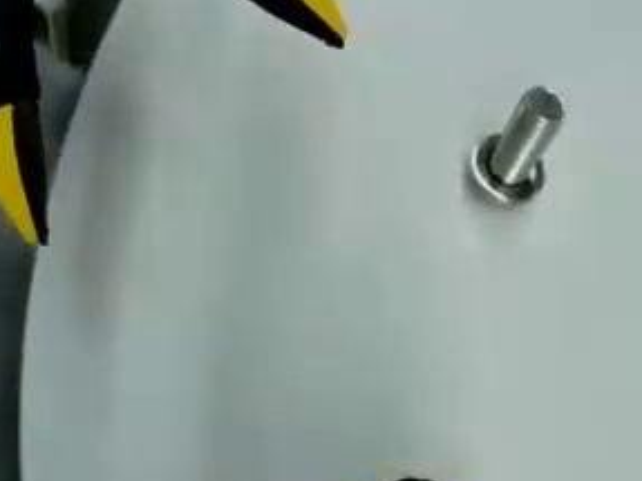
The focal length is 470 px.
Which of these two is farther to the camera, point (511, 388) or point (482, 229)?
point (482, 229)

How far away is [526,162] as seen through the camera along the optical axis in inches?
7.30

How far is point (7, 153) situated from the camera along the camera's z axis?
5.18 inches

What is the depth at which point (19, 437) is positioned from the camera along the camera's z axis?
0.201 metres

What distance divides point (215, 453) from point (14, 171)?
0.139m

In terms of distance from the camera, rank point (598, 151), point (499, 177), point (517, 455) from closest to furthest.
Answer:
point (517, 455) → point (499, 177) → point (598, 151)

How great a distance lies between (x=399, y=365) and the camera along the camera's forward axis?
195 mm

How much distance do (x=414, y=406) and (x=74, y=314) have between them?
171 mm

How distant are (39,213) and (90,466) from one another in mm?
123

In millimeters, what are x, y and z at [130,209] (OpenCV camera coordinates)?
(-100, -18, 234)

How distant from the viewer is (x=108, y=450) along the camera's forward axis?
0.191 metres

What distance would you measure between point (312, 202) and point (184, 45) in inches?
5.62

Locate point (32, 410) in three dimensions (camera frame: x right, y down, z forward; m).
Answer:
(-0.152, 0.080, 0.200)

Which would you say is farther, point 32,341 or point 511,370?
point 32,341

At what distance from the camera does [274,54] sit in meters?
0.263

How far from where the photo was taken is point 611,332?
0.191 meters

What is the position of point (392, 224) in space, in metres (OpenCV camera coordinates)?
(0.033, -0.007, 0.219)

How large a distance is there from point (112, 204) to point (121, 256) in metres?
0.031

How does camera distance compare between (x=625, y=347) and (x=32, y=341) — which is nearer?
(x=625, y=347)

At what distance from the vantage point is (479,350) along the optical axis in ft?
0.637

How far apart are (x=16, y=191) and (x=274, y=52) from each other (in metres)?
0.174

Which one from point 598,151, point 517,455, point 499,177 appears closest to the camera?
point 517,455

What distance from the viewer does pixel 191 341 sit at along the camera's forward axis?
0.206 metres
